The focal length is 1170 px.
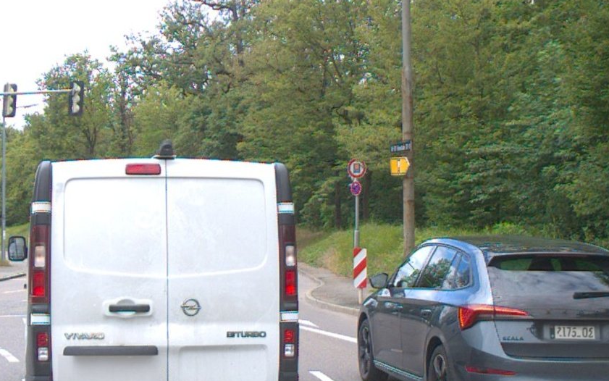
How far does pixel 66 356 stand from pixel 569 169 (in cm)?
2237

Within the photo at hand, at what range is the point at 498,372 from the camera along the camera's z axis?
28.1 ft

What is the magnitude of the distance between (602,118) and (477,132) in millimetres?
8346

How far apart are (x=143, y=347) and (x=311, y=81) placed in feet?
178

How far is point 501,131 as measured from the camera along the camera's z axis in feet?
101

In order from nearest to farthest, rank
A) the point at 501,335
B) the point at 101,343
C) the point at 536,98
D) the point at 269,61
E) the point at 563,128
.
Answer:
the point at 101,343 < the point at 501,335 < the point at 563,128 < the point at 536,98 < the point at 269,61

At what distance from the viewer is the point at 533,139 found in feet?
101

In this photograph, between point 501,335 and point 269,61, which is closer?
point 501,335

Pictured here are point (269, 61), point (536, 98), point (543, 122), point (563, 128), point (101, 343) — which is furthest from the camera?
point (269, 61)

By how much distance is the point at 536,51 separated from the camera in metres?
32.1

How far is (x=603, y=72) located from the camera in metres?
22.6

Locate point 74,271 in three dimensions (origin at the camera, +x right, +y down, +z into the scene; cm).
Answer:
(-145, 49, 727)

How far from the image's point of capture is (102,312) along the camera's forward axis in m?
7.25

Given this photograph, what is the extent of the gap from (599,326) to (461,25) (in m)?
24.6

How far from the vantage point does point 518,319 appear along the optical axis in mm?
8573

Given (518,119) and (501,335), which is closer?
(501,335)

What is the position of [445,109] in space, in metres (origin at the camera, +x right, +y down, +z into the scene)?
(3.83, -2.10, 32.39)

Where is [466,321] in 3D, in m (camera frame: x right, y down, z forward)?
(1.19, 0.93, 8.74)

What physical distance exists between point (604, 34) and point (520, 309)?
50.2 ft

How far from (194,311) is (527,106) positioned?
24190 millimetres

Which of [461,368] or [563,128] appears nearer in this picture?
[461,368]

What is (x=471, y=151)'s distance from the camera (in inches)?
1161

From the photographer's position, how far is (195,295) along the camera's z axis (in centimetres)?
737
